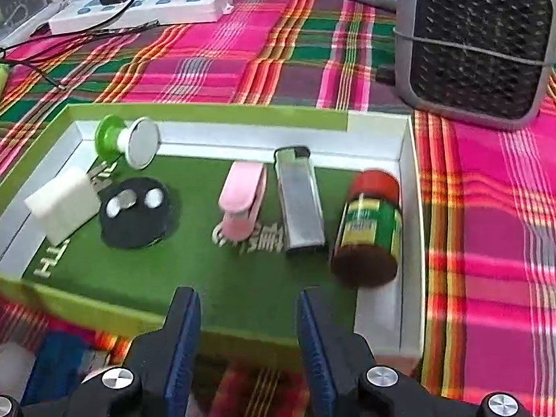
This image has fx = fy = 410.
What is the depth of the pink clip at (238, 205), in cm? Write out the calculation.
Physical span ~ 4.5 cm
Edges: (228, 240), (252, 161)
Span in pixels = sqrt((252 - 228)**2 + (240 - 161)**2) = 83 px
Distance from the camera = focal length * physical span / span in pixels = 410 * 4.5 / 83 = 22.2 cm
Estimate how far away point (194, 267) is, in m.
0.207
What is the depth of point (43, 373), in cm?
15.8
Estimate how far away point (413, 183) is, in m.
0.194
